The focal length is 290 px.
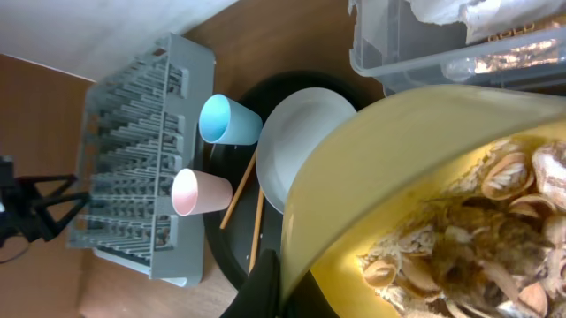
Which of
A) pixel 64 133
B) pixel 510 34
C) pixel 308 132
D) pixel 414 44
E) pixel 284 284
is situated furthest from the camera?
pixel 64 133

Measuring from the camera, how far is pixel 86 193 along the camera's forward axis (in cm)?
47.7

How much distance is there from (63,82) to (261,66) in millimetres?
865

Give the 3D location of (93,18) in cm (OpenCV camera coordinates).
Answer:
(-45.0, -33.7, 68.3)

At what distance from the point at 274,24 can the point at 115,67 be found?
27.32 inches

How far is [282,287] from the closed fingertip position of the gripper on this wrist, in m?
0.025

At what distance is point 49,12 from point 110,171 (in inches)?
16.18

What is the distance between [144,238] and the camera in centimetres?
65.4

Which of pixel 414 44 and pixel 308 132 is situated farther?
pixel 308 132

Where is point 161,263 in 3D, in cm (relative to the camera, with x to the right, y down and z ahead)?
(-20.6, 18.3, 49.5)

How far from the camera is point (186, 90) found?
1.849 ft

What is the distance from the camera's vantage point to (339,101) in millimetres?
392

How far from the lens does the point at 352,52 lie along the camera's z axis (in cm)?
28.4

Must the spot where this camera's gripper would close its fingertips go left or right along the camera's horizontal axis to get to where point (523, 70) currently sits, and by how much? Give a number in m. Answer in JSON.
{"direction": "right", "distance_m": 0.217}

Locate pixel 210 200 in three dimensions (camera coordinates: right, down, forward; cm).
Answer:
(-11.5, 7.1, 47.1)

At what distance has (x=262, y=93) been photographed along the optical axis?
49.5cm

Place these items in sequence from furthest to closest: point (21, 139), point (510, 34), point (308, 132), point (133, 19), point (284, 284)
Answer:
point (21, 139)
point (133, 19)
point (308, 132)
point (510, 34)
point (284, 284)

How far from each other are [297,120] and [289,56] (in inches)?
4.69

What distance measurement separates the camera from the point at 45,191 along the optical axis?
520 mm

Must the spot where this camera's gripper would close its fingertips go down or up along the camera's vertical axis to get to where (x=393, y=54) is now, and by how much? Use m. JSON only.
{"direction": "up", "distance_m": 0.161}

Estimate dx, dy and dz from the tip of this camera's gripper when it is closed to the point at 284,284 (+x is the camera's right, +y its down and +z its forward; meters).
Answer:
(0.001, -0.004, -0.024)

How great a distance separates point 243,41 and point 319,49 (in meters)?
0.193

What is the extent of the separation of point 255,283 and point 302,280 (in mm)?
11

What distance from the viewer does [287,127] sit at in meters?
0.456

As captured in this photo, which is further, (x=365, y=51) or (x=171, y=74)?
(x=171, y=74)

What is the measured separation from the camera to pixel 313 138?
42.2cm

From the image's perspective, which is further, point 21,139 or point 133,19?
point 21,139
